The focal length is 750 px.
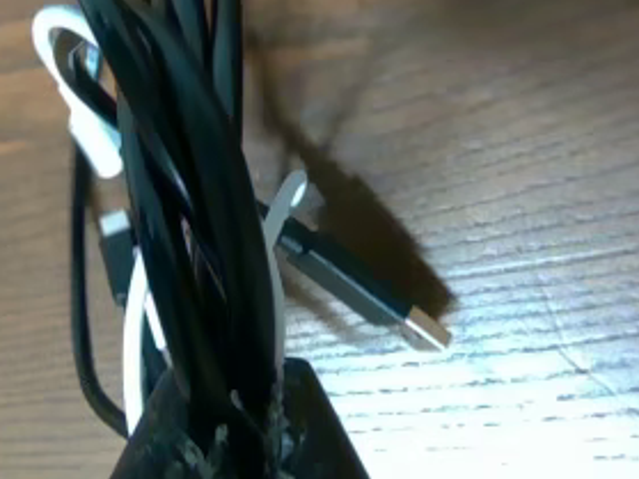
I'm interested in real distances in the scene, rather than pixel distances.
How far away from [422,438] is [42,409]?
115 mm

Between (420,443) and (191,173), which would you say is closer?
(191,173)

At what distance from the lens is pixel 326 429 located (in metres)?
0.083

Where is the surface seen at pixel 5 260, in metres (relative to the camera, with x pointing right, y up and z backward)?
(-0.096, -0.007, -0.218)

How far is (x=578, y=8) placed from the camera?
0.162m

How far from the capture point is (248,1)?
180mm

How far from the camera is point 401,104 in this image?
0.577ft

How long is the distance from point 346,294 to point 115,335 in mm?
74

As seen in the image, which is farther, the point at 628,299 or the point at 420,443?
the point at 420,443

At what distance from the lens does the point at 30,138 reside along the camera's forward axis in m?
0.207

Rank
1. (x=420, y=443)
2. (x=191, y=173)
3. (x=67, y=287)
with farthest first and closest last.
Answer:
(x=67, y=287)
(x=420, y=443)
(x=191, y=173)

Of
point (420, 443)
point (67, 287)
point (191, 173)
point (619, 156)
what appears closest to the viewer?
point (191, 173)

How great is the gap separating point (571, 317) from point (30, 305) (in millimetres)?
149

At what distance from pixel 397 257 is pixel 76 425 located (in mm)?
112

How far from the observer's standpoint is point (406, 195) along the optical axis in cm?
18.0

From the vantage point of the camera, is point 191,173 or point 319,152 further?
point 319,152

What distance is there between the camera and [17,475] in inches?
9.21

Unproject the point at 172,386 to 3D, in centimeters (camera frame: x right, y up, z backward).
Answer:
(-1.8, -1.8, -9.2)

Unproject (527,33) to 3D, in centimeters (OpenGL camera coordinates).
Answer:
(4.5, 4.5, -16.5)

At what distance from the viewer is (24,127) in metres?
0.206

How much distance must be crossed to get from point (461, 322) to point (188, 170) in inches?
3.96

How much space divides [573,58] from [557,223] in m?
0.036

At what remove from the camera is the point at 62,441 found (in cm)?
22.6
